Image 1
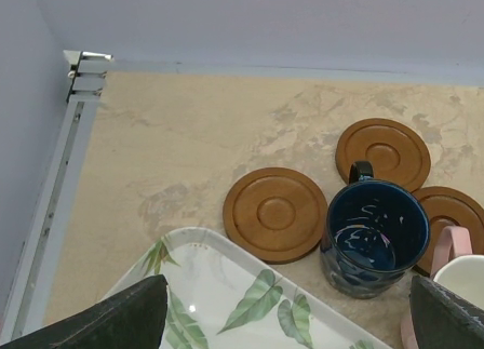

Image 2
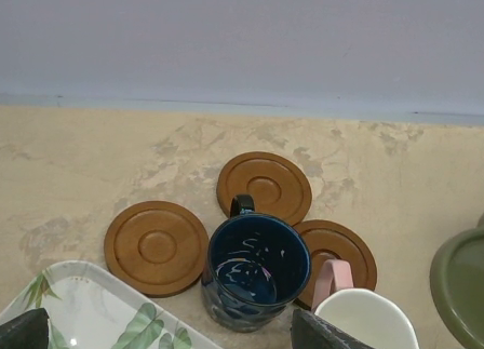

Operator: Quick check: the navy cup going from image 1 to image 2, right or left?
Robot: left
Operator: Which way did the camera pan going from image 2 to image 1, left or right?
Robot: left
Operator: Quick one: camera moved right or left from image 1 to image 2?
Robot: right
